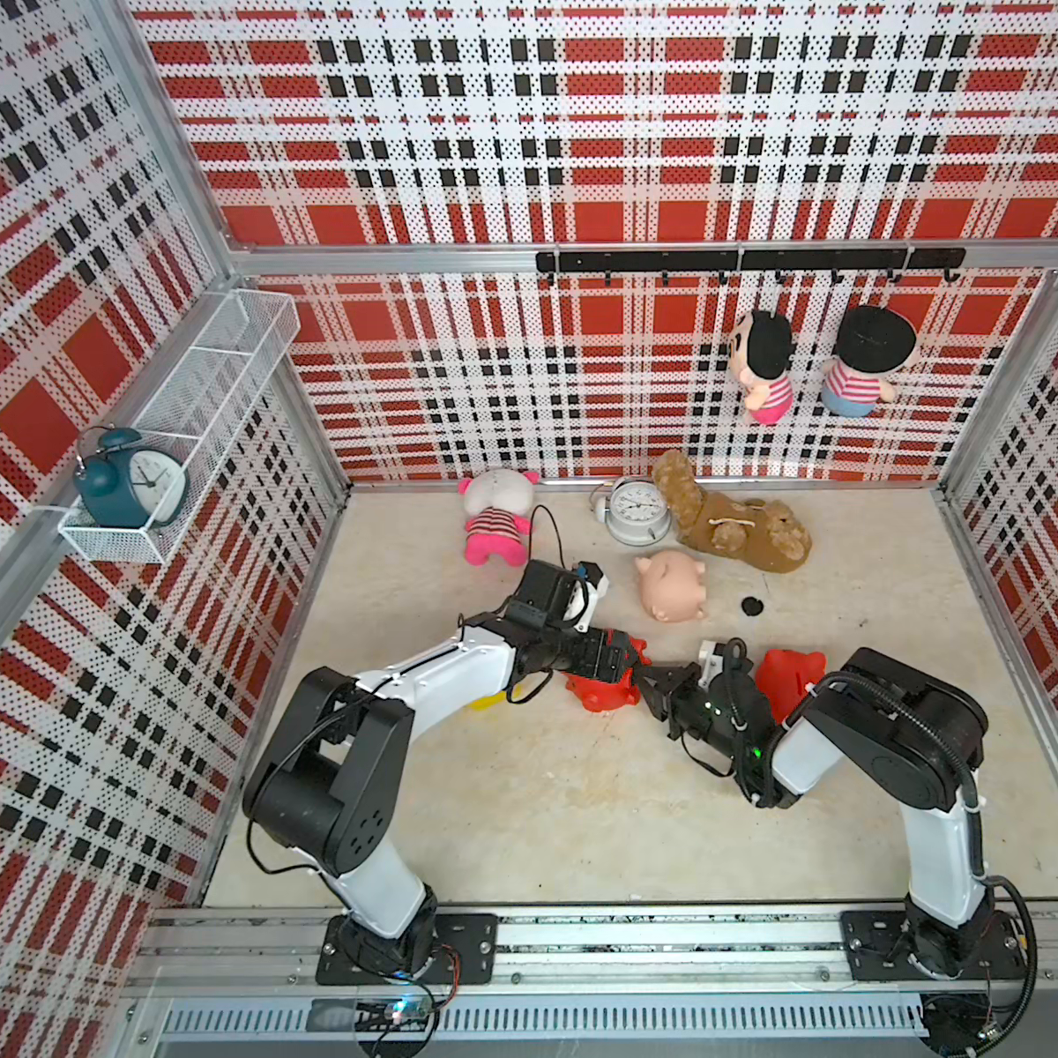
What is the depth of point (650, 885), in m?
0.797
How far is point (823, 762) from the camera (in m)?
0.645
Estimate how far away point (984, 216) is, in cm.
89.1
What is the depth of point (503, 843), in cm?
83.4
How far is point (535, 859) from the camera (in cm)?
82.2
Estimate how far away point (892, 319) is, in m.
0.953
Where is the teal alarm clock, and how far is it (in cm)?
(118, 484), 62.2 cm
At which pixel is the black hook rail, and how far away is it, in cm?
(886, 263), 90.8 cm
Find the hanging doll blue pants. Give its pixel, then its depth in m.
(872, 342), 0.940 m
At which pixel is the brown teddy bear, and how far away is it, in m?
(758, 533), 1.041 m
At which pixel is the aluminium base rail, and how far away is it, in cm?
(558, 967), 74.3 cm
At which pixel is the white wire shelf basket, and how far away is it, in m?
(137, 480), 0.648 m
